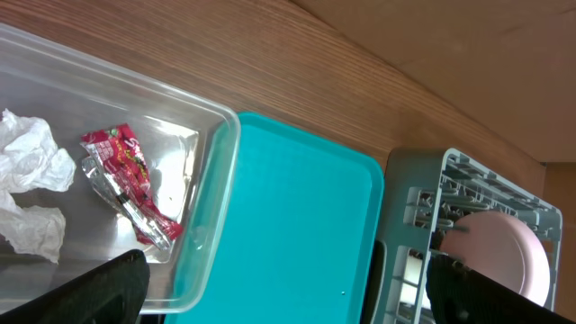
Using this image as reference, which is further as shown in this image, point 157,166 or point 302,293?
point 302,293

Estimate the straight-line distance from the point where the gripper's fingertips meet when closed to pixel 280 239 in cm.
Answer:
33.3

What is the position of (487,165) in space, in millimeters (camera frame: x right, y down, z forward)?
(498, 6, 727)

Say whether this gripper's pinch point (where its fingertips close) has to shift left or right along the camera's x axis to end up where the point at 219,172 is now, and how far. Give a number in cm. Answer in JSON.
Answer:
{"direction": "left", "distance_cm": 7.0}

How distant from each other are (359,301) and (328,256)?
0.099 metres

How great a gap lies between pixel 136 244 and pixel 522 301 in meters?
0.343

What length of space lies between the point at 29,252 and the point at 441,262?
0.339 meters

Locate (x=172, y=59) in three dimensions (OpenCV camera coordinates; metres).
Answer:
(-0.140, -0.124, 0.350)

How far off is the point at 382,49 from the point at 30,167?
19.94 inches

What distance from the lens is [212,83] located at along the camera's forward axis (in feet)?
1.232

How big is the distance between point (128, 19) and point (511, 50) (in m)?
0.517

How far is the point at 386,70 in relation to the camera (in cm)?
54.4

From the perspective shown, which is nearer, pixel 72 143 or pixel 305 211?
pixel 72 143

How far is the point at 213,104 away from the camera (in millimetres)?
266

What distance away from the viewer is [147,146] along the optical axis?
12.92 inches

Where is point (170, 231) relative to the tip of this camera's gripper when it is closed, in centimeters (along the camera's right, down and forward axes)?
(-12.4, 4.0, 21.4)

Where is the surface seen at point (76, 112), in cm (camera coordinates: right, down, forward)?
(-21.7, -5.1, 29.5)

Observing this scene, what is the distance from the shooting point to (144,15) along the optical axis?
0.336m

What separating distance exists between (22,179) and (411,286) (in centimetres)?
49.1

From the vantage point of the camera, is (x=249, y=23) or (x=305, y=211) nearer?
(x=249, y=23)

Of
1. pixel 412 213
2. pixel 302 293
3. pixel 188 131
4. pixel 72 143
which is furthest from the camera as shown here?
pixel 412 213

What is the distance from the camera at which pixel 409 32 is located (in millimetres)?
442

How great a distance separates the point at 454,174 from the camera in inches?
21.78

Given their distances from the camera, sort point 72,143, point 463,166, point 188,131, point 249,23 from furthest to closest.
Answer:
point 463,166 > point 249,23 > point 188,131 > point 72,143

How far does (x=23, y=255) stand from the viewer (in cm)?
27.2

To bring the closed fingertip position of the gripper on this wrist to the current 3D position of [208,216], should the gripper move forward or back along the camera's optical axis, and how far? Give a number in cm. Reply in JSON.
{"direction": "forward", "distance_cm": 20.2}

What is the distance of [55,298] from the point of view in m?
0.062
